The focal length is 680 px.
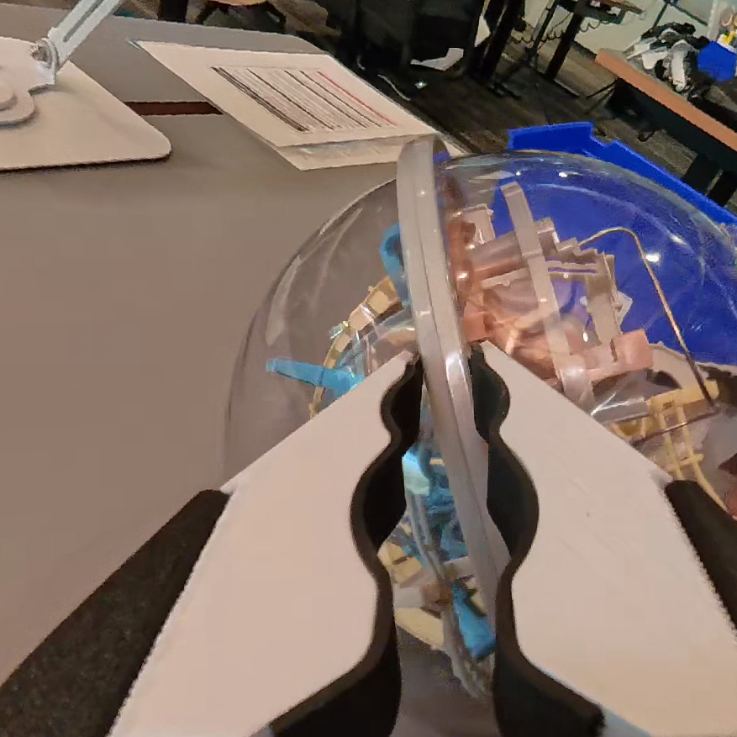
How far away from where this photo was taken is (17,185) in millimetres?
442

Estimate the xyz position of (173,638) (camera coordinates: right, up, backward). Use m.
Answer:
(-0.020, -0.030, -0.074)

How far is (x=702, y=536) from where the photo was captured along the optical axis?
81mm

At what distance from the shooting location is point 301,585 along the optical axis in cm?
7.9

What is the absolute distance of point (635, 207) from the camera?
18.1cm

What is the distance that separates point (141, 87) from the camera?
61.2 cm

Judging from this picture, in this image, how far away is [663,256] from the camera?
174 millimetres

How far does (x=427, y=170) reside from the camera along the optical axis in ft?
0.539

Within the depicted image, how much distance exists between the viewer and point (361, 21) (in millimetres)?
2304

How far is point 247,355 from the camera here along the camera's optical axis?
0.634 ft
